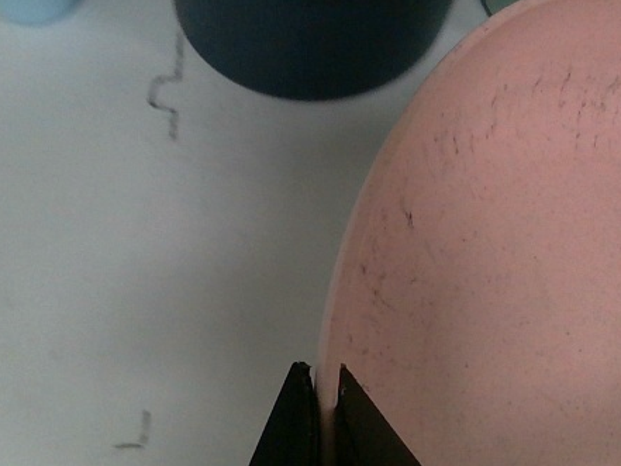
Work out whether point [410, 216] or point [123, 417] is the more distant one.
Point [123, 417] is the farther one.
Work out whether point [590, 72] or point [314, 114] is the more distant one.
It's point [314, 114].
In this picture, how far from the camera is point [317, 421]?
I'd estimate 8.4 centimetres.
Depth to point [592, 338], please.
Looks like 15.5 centimetres.
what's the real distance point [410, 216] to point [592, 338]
approx 6.4 centimetres
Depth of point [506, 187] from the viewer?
It's roughly 15.3 centimetres from the lens.
